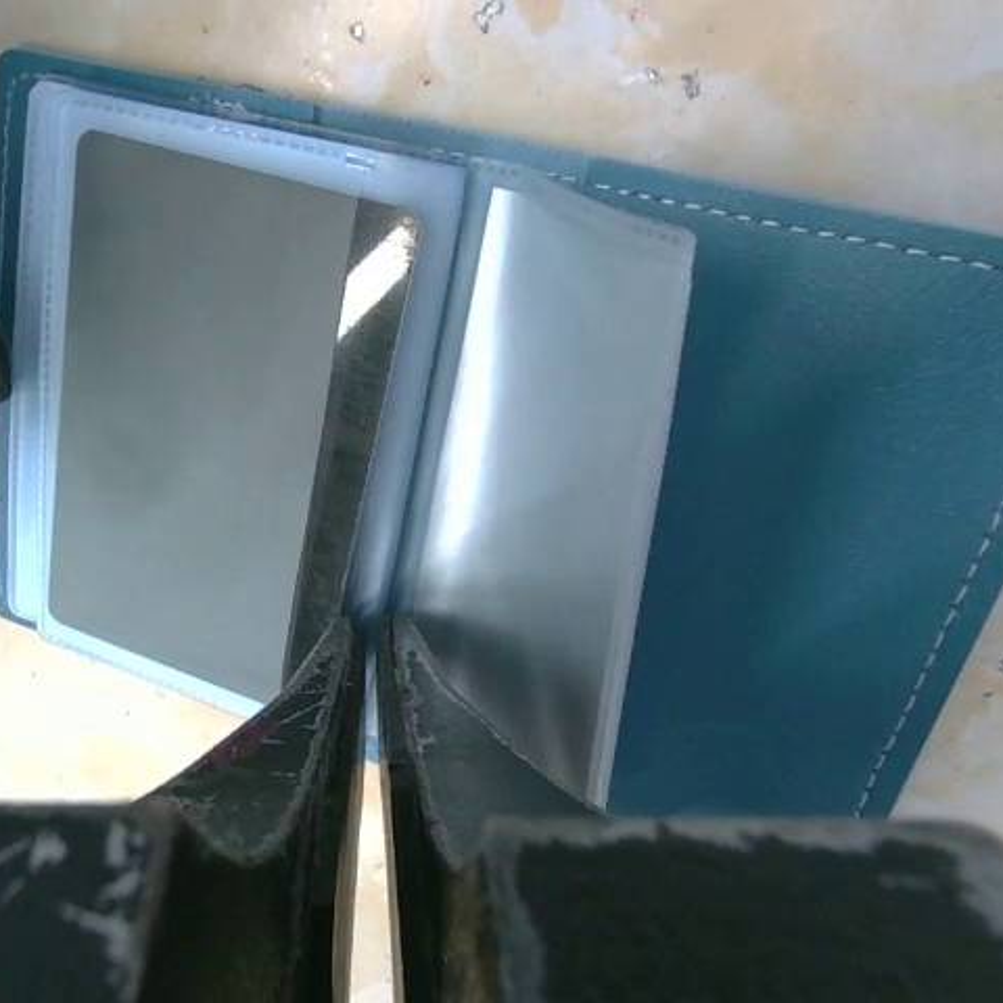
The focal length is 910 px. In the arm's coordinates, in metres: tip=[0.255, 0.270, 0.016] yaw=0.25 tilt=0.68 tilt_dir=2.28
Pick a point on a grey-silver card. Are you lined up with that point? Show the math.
Grey-silver card: pixel (239, 266)
Where the gripper would land if lowered vertically: (382, 623)
Error right in the image: about -0.017 m
Error up in the image: about 0.058 m
Image right, in the arm's axes = (cos(yaw), sin(yaw)) = (cos(0.25), sin(0.25)) = (0.969, 0.247)
Image up, in the arm's axes = (-sin(yaw), cos(yaw)) = (-0.247, 0.969)
Move = error right * image right + error up * image up = -0.017 * (0.969, 0.247) + 0.058 * (-0.247, 0.969) = (-0.031, 0.052) m
Goal = tip + move = (0.255, 0.270) + (-0.031, 0.052) = (0.224, 0.322) m
Length of the move = sqrt((-0.031)^2 + 0.052^2) = 0.061 m
Lined up (within 0.02 m)? 0.061 >= 0.02, so no
